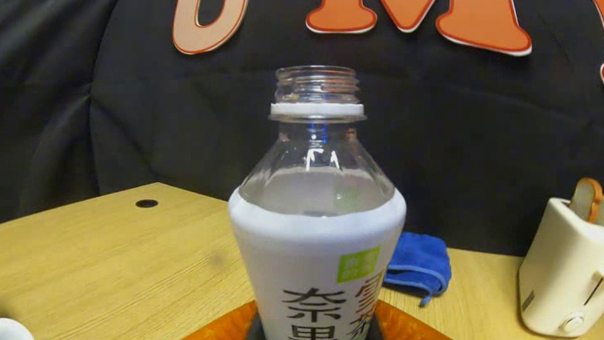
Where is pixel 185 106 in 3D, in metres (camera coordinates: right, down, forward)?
(-0.253, -0.159, 0.526)

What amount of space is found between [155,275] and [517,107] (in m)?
0.55

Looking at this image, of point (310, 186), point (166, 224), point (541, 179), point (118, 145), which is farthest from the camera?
point (118, 145)

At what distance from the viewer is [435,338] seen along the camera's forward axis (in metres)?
0.08

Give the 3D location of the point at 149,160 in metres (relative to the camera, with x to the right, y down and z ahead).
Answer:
(-0.414, -0.037, 0.634)

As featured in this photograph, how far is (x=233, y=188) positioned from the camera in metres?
0.55

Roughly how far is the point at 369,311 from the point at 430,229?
14.09 inches

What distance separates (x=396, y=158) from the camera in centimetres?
37.5

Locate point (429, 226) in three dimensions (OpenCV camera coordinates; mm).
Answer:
(205, 101, 385)

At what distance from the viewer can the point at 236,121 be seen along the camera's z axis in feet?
1.60

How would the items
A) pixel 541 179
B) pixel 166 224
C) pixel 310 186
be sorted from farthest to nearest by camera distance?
pixel 166 224 → pixel 541 179 → pixel 310 186

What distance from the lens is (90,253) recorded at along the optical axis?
0.30m

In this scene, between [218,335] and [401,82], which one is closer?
[218,335]

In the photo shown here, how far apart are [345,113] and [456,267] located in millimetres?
390

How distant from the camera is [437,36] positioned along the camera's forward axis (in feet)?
0.95

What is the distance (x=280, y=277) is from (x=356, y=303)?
0.090ft

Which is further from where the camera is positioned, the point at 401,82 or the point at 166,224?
the point at 166,224

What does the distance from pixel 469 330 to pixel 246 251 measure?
0.962ft

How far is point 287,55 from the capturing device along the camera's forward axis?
40.1cm

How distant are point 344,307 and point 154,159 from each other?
0.69 meters

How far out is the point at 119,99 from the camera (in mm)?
599

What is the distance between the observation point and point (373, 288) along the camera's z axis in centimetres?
7.7

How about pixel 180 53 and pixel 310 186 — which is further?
pixel 180 53
